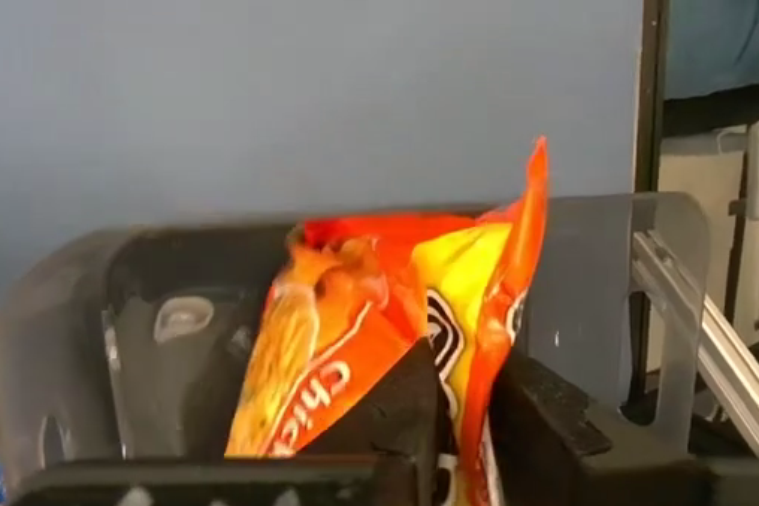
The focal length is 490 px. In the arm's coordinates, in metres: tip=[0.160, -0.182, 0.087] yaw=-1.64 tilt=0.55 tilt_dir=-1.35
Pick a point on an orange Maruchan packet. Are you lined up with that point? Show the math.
Orange Maruchan packet: pixel (469, 254)
Spot straight below the gripper: (328, 284)
Gap right in the image ≈ -0.005 m, after correcting for the viewing angle (in raw pixels, the point is right of the landing spot)
Gap up in the image ≈ 0.025 m
Image right, in the arm's axes = (cos(yaw), sin(yaw)) = (cos(-1.64), sin(-1.64)) = (-0.069, -0.998)
Image up, in the arm's axes = (-sin(yaw), cos(yaw)) = (0.998, -0.069)
Move = gap right × image right + gap up × image up = -0.005 × (-0.069, -0.998) + 0.025 × (0.998, -0.069) = (0.025, 0.003) m
Goal = tip + move = (0.160, -0.182) + (0.025, 0.003) = (0.185, -0.179) m
Length of the move = √(0.025² + 0.003²) = 0.025 m
Lined up (within 0.02 m)? 0.025 ≥ 0.02, so no
